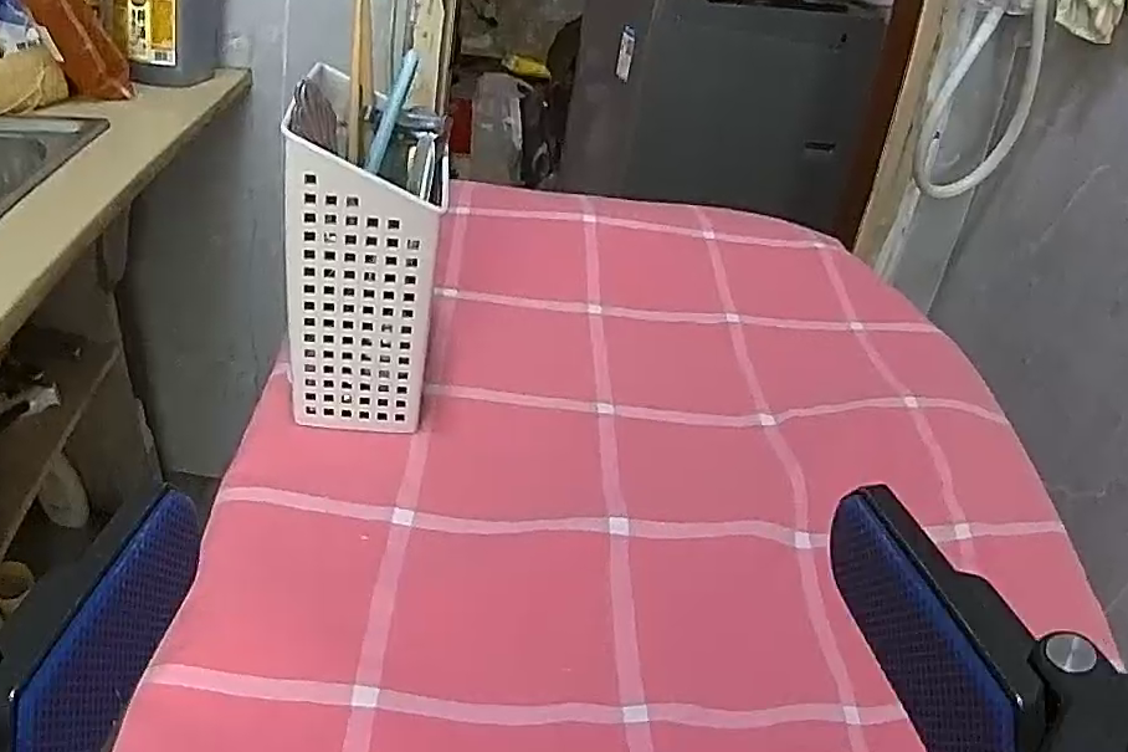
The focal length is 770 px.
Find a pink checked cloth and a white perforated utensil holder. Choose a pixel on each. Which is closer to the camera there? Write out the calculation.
Pink checked cloth: at (511, 710), depth ≈ 25.6 cm
White perforated utensil holder: at (358, 233), depth ≈ 34.2 cm
Compare the depths: 25.6 < 34.2
Closer to the camera: pink checked cloth
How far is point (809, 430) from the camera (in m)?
0.439
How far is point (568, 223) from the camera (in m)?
0.620
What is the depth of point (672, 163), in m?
1.408
